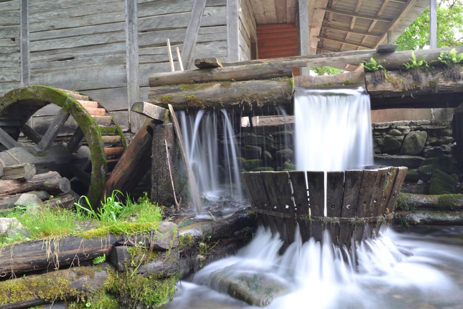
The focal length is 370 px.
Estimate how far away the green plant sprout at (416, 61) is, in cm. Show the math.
Opposite edges: (403, 65), (429, 65)
Physical span: about 34.7 cm
Span in pixels = 429 - 403 = 26 px
Distance = focal length * physical span / span in pixels = 370 * 34.7 / 26 = 493.8 cm
